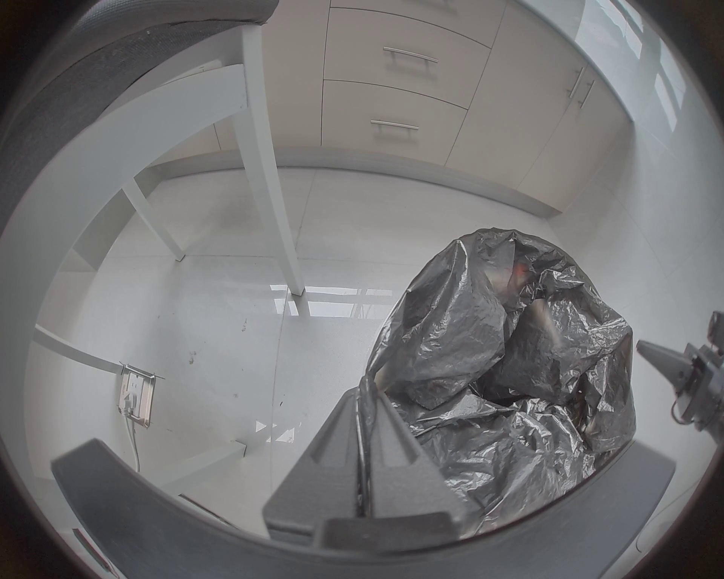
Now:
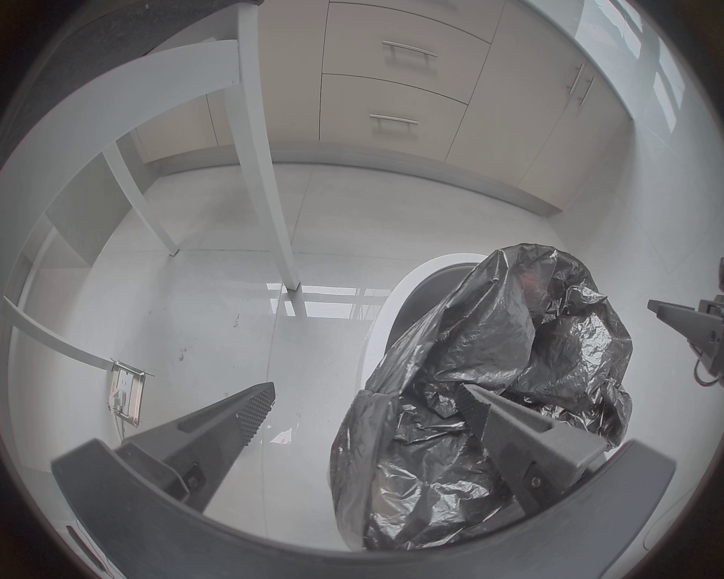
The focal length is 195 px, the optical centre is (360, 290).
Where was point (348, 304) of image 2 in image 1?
[350, 304]
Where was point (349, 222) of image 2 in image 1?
[351, 228]
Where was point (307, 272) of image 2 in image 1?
[311, 277]
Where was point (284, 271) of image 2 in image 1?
[288, 275]
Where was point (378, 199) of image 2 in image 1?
[379, 204]
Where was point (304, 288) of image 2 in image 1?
[308, 289]
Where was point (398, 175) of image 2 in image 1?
[399, 179]
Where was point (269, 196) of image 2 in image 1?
[277, 209]
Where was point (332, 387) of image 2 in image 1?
[336, 387]
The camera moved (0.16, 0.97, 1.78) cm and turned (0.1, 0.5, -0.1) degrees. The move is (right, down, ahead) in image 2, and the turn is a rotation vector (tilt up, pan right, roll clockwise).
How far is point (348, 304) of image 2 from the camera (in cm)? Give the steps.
Match in image 1: (350, 304)
Lens distortion: small
With the camera's turn undone = (350, 304) rotated by (-0.1, -0.5, 0.1) degrees = (348, 304)
Disparity in x = 348 - 348 = 0 px, too small to triangulate
Depth by eye ~ 39.9 cm
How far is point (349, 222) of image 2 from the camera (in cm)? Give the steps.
Match in image 1: (351, 228)
Lens distortion: small
With the camera's turn undone = (351, 228) rotated by (-0.1, -0.5, 0.1) degrees = (349, 228)
Disparity in y = 228 - 222 = 6 px, too small to triangulate
Depth by eye ~ 52.4 cm
